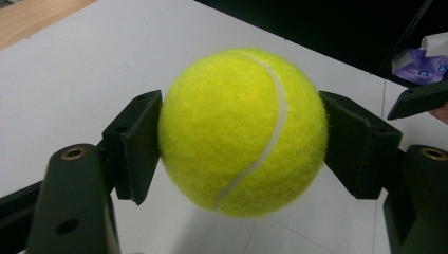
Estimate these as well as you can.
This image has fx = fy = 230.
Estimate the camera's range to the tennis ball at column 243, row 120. Roughly 7.5 cm.
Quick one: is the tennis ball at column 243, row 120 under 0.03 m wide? No.
